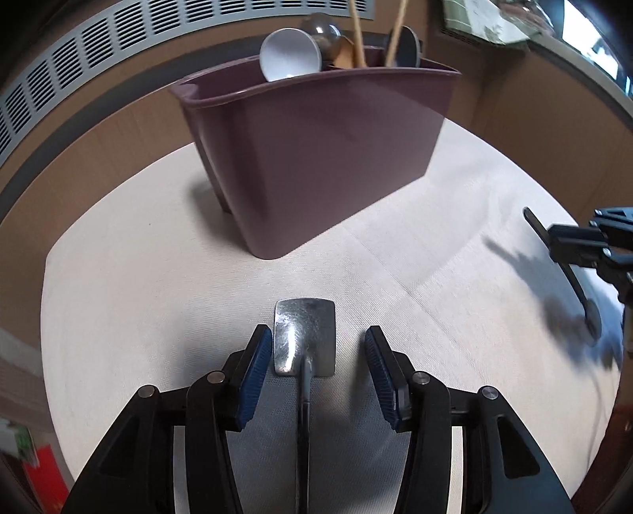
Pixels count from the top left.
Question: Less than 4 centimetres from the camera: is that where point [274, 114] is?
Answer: No.

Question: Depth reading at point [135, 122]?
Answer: 17.8 centimetres.

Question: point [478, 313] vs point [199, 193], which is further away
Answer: Point [199, 193].

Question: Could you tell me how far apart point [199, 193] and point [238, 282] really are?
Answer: 10.3 centimetres.

